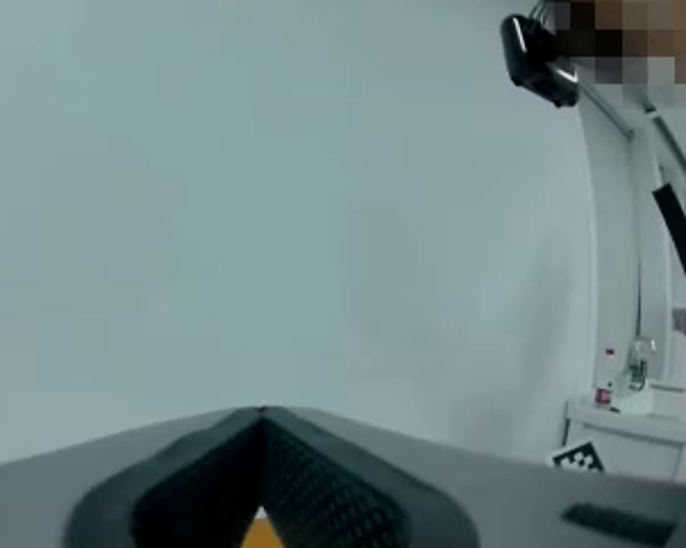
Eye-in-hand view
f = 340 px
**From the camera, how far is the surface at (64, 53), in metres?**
~0.420 metres

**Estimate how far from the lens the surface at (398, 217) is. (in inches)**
~31.3 inches

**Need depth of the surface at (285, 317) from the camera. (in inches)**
~25.5 inches

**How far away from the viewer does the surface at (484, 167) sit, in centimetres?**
~97.1 centimetres

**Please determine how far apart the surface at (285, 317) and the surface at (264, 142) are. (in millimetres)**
~346 millimetres

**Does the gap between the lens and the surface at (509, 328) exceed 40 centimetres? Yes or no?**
Yes

